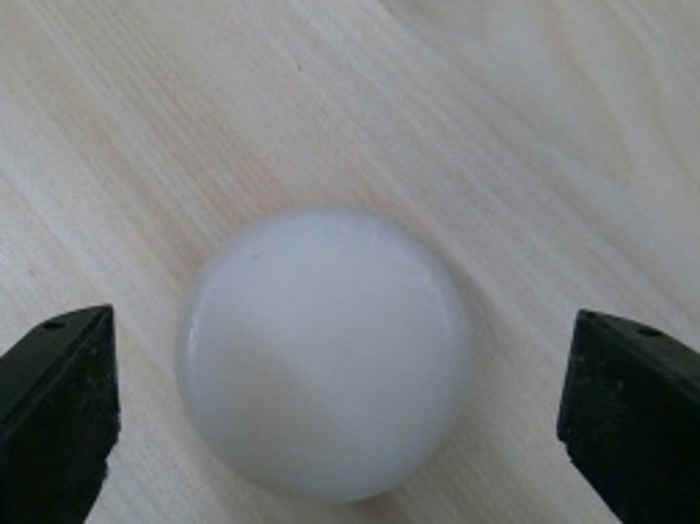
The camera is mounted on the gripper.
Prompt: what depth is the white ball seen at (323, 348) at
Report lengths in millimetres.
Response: 126 mm

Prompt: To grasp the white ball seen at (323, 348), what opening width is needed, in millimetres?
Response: 63 mm

